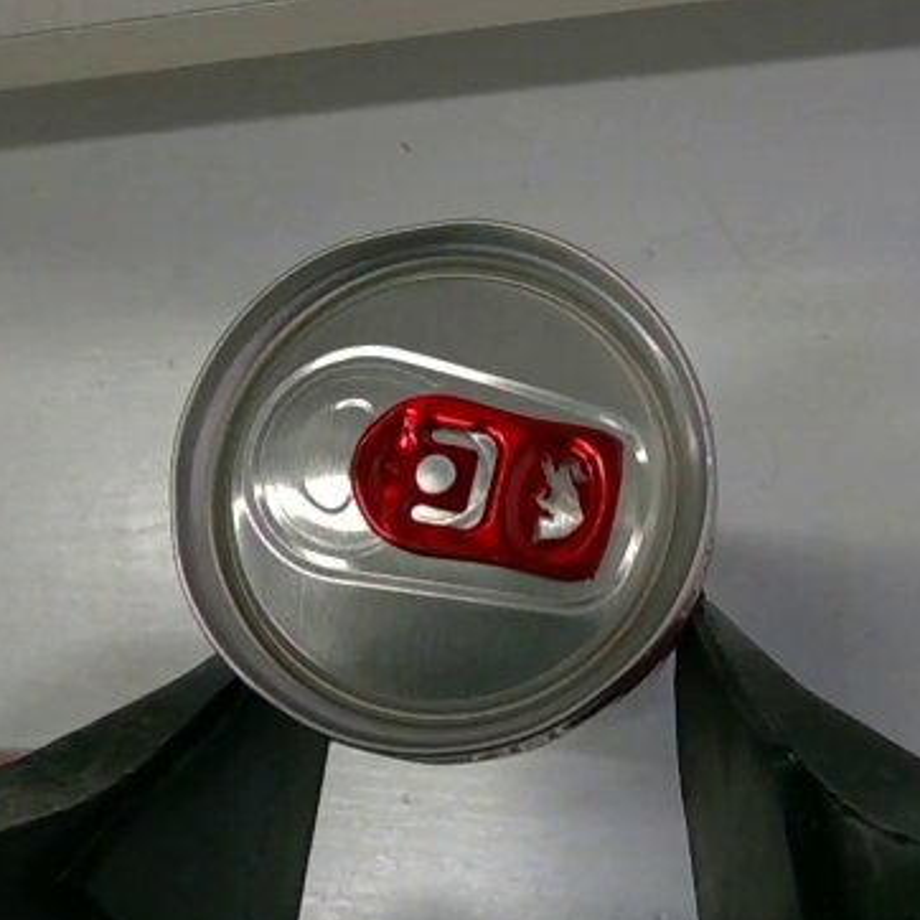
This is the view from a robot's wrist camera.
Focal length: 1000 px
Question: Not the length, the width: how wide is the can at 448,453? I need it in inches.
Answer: 2.2 inches

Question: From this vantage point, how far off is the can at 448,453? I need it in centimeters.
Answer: 10.5 centimeters

